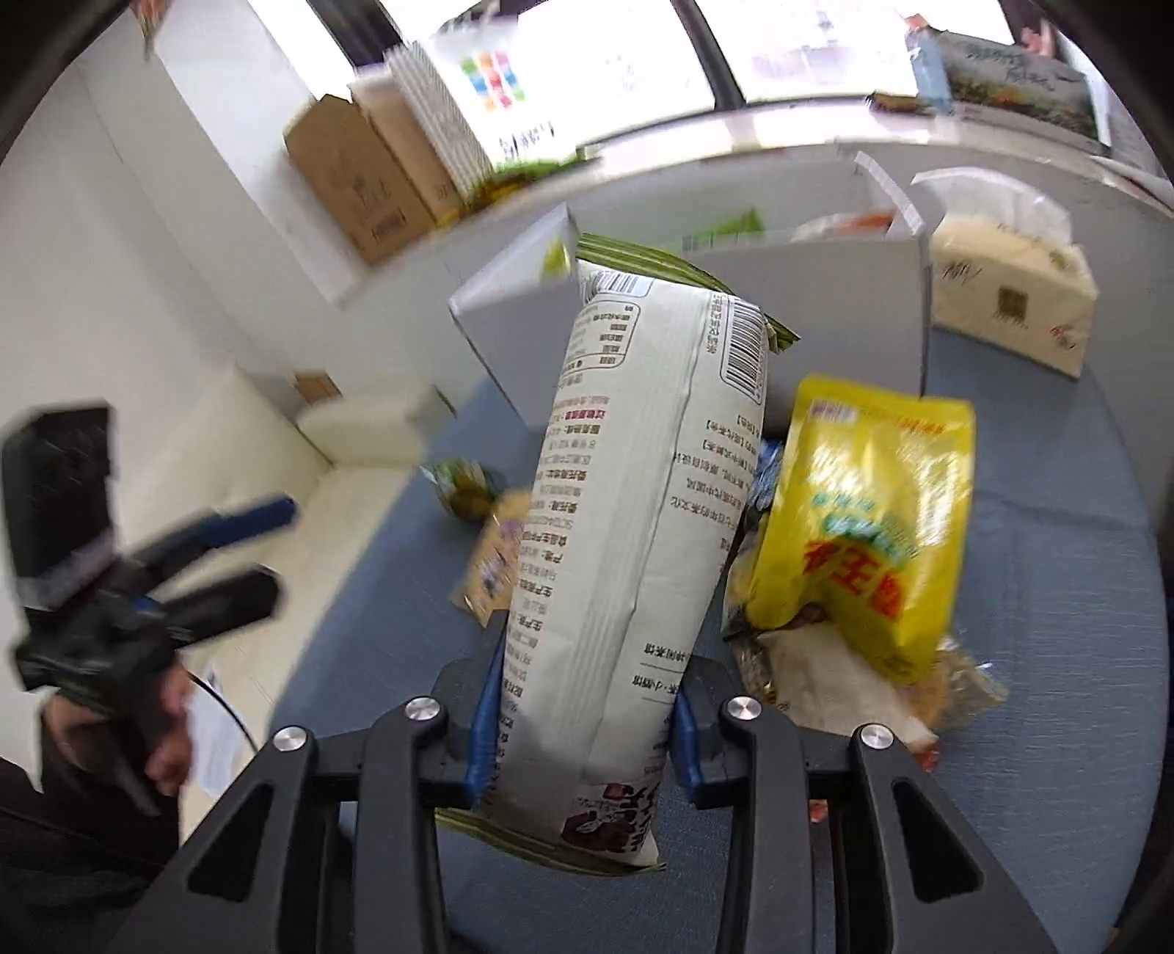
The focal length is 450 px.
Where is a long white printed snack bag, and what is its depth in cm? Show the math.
Pixel: (630, 529)
Edge pixels: (522, 540), (717, 581)
Apparent size = sqrt((717 - 522)**2 + (581 - 540)**2) = 199 px
True size ~ 4.2 cm
Distance = focal length * true size / apparent size = 450 * 4.2 / 199 = 9.5 cm
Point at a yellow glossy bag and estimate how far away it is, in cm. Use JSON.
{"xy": [866, 529], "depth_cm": 13.0}
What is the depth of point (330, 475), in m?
1.156
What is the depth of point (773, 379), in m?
0.229
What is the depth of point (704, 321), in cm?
10.0
